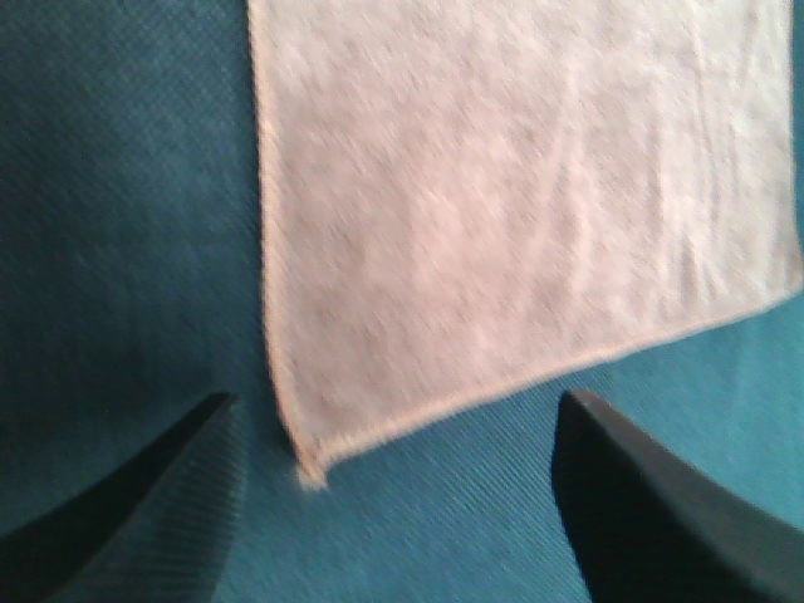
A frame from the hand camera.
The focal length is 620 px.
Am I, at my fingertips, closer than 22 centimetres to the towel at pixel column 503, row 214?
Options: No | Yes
Yes
